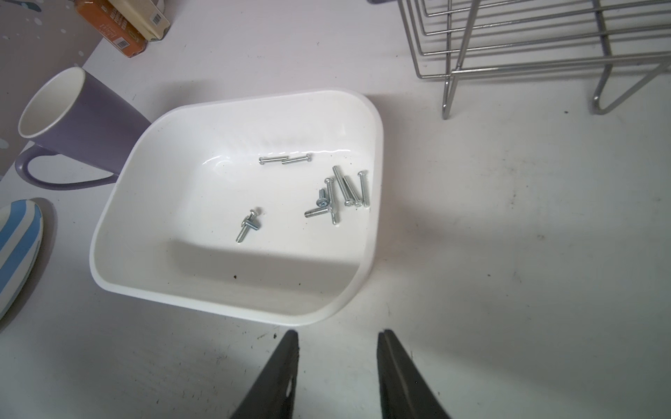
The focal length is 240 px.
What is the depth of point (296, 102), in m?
0.208
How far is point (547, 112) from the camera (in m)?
0.200
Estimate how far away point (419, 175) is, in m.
0.212
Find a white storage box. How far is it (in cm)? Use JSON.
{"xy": [232, 307], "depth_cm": 14.3}
